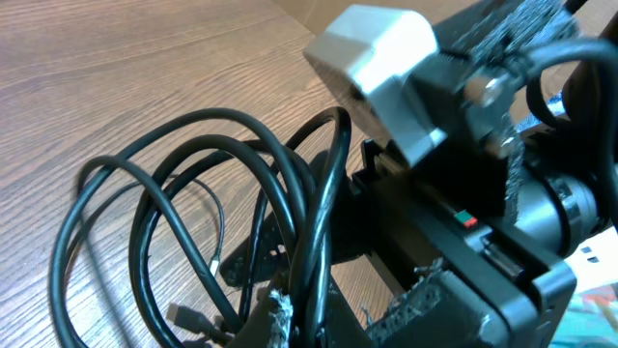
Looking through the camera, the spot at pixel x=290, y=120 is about 597 millimetres away.
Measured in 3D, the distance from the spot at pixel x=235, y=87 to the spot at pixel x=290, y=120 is 118 millimetres.
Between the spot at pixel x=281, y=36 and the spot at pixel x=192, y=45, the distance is 257 millimetres.
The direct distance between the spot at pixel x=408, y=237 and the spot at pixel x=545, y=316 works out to 44 millimetres.
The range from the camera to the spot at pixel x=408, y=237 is 115 millimetres.
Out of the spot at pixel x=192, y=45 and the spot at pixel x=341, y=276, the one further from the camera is the spot at pixel x=192, y=45.
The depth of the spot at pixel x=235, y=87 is 580 millimetres.
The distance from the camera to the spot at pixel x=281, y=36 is 776 millimetres.
